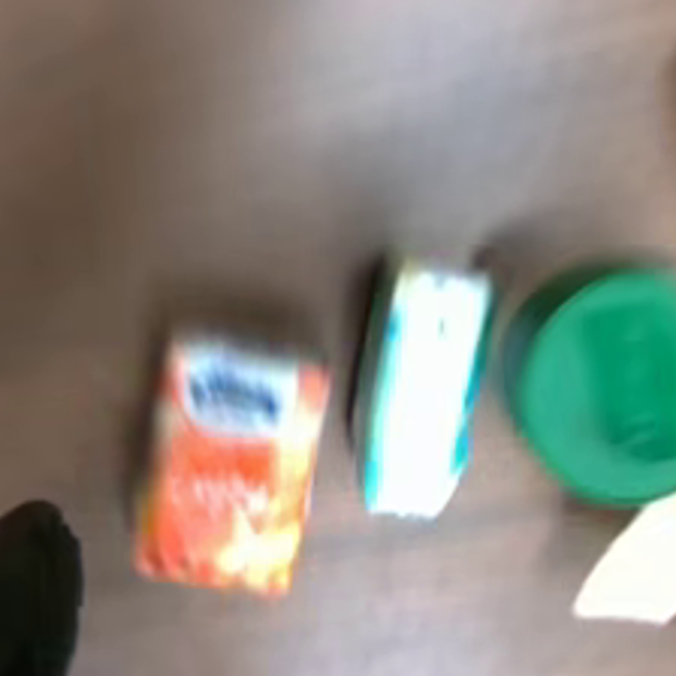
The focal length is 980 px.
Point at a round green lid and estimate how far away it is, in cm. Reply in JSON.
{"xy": [626, 363], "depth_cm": 26.8}
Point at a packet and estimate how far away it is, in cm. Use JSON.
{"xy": [242, 393], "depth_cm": 30.7}
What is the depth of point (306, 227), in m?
0.330
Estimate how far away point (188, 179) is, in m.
0.321
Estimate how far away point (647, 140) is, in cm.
34.9
